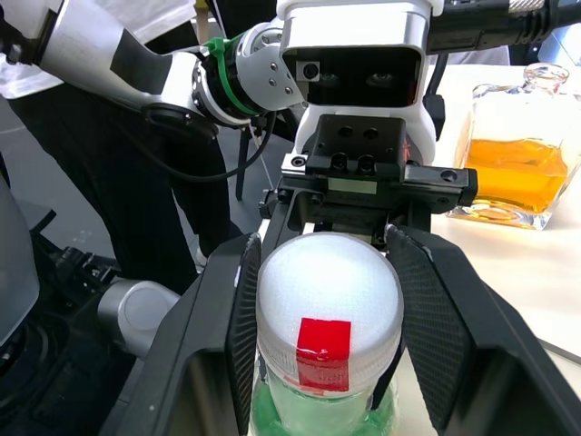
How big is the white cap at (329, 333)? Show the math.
Physical size ~ 4.2 cm
Endpoints: (329, 232), (329, 396)
Size in the image = 396 - 232 = 164 px
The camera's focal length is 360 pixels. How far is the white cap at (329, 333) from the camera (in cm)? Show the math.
Depth = focal length * physical size / size in the image = 360 * 4.2 / 164 = 9.2 cm
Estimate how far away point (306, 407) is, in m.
0.103
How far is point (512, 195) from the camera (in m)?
0.309
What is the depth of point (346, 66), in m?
0.108
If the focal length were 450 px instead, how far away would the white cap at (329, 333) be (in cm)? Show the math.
Depth = focal length * physical size / size in the image = 450 * 4.2 / 164 = 11.5 cm
